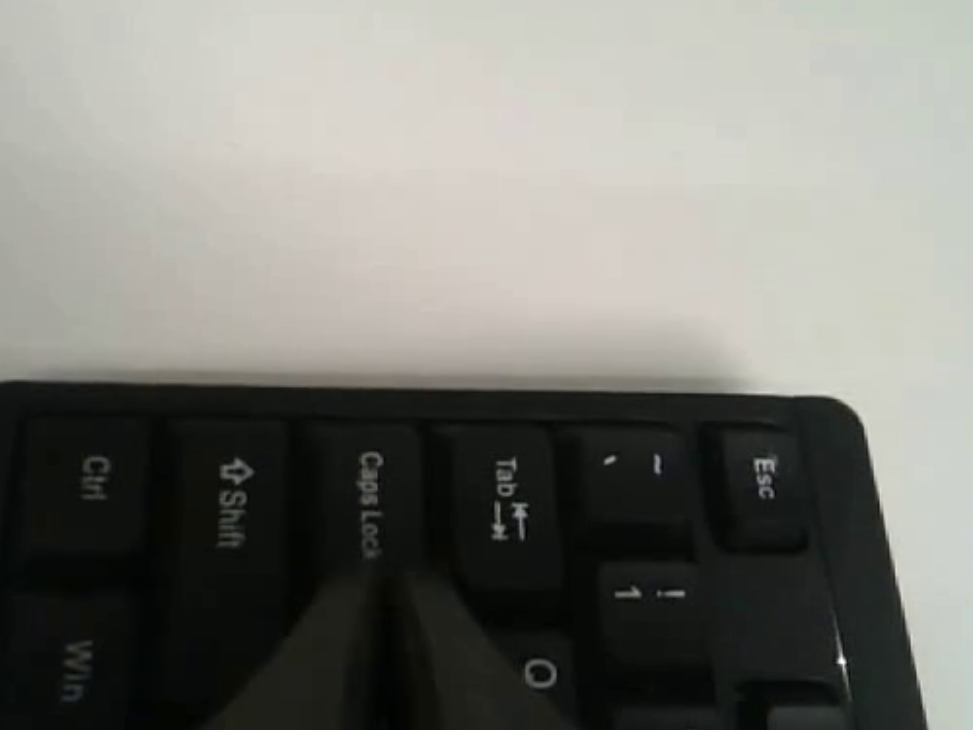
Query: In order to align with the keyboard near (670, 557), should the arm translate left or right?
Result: right
